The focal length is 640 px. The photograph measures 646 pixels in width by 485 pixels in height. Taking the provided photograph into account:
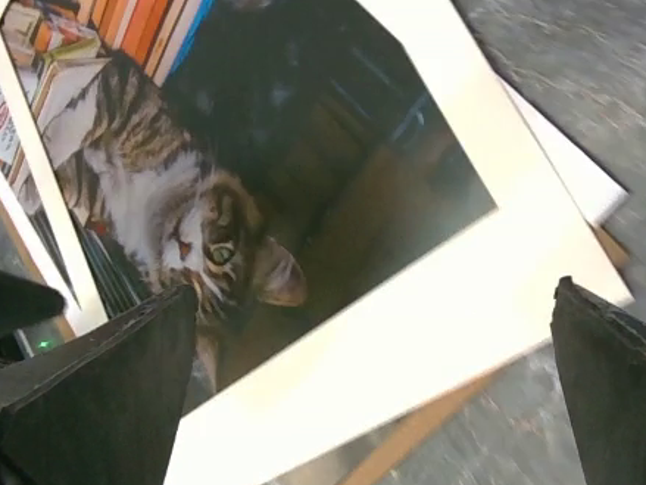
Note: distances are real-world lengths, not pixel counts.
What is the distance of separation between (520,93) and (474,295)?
77mm

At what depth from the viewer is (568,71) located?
211mm

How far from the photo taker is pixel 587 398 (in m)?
0.12

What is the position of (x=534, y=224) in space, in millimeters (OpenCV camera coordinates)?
(76, -6, 222)

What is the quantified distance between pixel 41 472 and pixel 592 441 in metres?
0.09

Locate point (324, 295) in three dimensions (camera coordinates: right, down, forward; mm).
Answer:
(2, 24, 289)

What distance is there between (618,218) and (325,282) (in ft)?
0.43

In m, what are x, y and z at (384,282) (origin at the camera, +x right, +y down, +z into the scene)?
(0.027, 0.017, 0.266)

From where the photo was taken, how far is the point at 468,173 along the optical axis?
23.7cm

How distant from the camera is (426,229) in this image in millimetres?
252

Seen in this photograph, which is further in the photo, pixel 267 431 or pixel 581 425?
pixel 267 431

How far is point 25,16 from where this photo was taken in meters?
0.44

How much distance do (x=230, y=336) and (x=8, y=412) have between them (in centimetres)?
25.3

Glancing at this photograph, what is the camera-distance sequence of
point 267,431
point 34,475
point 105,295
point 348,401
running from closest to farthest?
point 34,475 → point 348,401 → point 267,431 → point 105,295

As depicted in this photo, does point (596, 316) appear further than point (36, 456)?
Yes

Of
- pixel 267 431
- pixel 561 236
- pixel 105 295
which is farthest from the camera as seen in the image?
pixel 105 295

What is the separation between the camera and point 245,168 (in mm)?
315

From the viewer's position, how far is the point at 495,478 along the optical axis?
0.24 m

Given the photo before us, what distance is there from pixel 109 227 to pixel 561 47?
28.3 cm

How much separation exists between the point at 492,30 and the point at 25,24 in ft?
1.12

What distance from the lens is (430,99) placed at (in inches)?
9.66

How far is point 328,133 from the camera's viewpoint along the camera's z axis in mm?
280

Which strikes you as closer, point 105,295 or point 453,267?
point 453,267
